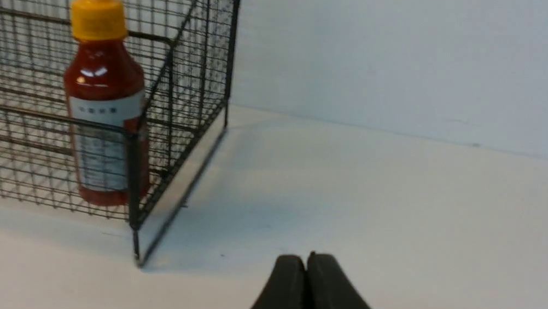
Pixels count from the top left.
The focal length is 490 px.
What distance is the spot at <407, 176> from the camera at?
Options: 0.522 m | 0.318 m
0.522 m
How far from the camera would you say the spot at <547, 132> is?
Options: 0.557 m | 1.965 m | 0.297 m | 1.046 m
0.557 m
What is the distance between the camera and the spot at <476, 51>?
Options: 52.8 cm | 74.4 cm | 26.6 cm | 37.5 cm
52.8 cm
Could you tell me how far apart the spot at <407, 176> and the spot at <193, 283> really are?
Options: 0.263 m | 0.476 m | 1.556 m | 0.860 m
0.263 m
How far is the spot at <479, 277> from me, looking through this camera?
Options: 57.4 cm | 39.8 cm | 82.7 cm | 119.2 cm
39.8 cm
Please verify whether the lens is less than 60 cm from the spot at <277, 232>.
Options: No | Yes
Yes
